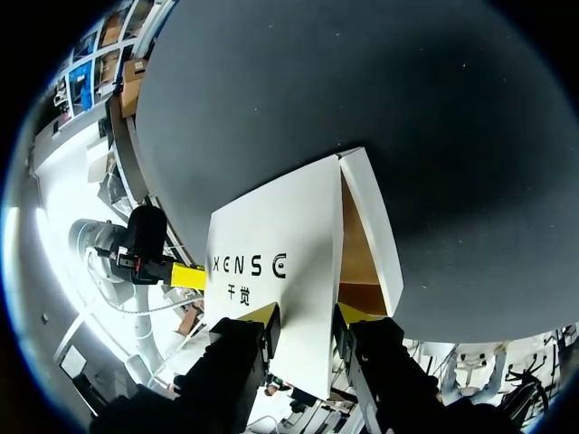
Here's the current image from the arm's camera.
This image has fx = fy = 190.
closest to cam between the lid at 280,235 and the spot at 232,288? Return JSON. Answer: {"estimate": "lid at 280,235"}
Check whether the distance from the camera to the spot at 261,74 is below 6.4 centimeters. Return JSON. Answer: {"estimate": false}
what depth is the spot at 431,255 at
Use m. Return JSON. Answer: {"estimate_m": 0.137}
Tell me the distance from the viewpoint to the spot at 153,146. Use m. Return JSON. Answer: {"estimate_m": 0.369}
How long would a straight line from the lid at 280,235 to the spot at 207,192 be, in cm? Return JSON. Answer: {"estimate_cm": 22.2}
